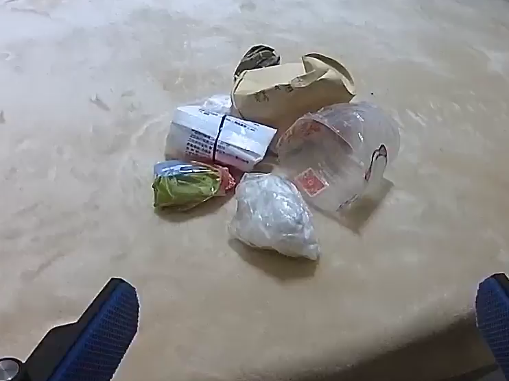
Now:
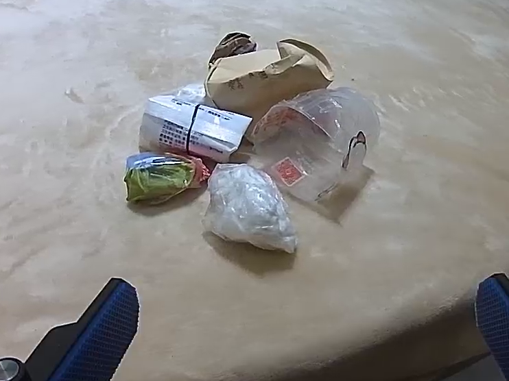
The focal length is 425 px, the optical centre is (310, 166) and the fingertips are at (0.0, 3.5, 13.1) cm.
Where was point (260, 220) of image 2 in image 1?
[286, 227]
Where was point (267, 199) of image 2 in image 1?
[294, 208]
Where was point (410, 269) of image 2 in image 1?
[426, 280]
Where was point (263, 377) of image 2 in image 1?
[284, 379]
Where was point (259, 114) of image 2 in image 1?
[284, 126]
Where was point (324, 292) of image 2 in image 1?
[343, 300]
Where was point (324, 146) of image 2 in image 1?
[346, 158]
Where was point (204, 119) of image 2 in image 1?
[230, 129]
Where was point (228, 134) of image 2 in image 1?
[254, 145]
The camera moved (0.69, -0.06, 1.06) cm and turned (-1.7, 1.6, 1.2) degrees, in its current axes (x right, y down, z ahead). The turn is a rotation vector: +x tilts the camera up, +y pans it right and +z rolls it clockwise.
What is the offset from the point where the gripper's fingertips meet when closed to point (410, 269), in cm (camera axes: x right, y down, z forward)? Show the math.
In image 1: (426, 280)
Lens distortion: small
With the camera's turn undone = (426, 280) rotated by (1.7, -1.6, -1.2) degrees = (415, 264)
Disparity in x = 415 - 410 = 5 px, too small to triangulate
Estimated depth ≈ 26.5 cm
Right of the camera ≈ 6.5 cm
Down from the camera ≈ 6.7 cm
From the fingertips = (right, down, depth) - fingertips = (6.5, 6.7, 26.5) - (0.0, 3.5, 13.1) = (6.5, 3.2, 13.4) cm
Between the fingers? no
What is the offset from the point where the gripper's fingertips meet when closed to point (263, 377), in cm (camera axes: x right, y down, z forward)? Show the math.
In image 1: (284, 379)
Lens distortion: too large to triangulate
Estimated depth ≈ 19.5 cm
Right of the camera ≈ -2.4 cm
Down from the camera ≈ 10.6 cm
From the fingertips = (right, down, depth) - fingertips = (-2.4, 10.6, 19.5) - (0.0, 3.5, 13.1) = (-2.4, 7.1, 6.4) cm
Between the fingers? no
